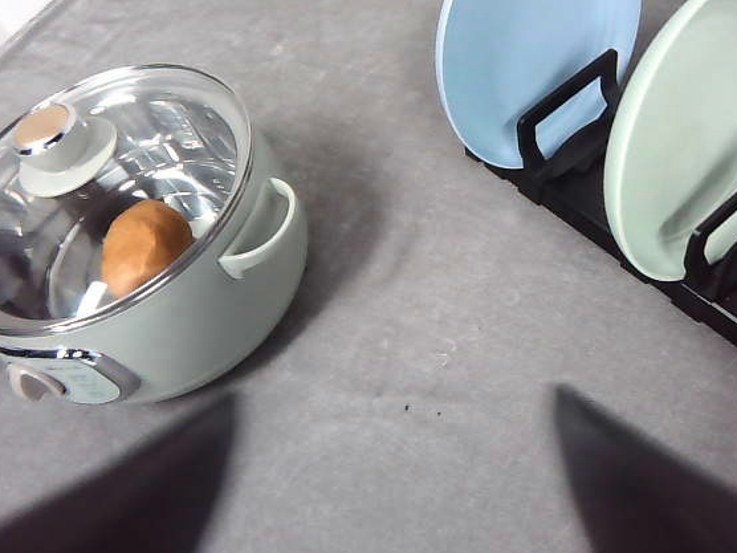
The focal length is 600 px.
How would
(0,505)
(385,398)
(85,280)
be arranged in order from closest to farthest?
1. (385,398)
2. (0,505)
3. (85,280)

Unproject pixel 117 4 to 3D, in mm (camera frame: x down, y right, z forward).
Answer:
(-382, -352, 855)

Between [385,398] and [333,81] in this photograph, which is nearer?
[385,398]

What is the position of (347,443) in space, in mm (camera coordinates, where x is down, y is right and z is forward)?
(118, -14, 430)

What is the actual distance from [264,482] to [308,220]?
0.234 meters

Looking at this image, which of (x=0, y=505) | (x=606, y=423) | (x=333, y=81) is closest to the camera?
(x=606, y=423)

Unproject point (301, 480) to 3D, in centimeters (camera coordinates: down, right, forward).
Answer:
(14.2, -4.6, 42.4)

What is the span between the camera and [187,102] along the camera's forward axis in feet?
1.618

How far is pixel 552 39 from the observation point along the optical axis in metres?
0.485

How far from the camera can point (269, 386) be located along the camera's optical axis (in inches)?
18.58

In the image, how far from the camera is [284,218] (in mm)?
434

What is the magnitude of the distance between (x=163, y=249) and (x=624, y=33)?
0.414 metres

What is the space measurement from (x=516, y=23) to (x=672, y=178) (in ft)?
0.561

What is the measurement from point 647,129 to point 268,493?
34.5 cm

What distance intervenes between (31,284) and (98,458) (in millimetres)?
150

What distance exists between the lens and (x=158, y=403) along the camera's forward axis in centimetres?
48.9

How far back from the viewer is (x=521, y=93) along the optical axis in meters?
0.492

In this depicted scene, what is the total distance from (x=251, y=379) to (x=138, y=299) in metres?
0.132

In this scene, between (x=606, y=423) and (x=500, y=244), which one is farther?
(x=500, y=244)

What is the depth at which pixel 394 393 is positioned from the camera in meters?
0.443

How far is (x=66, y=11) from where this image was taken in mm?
876

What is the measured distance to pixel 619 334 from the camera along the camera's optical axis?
0.428m

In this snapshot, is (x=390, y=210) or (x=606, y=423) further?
(x=390, y=210)
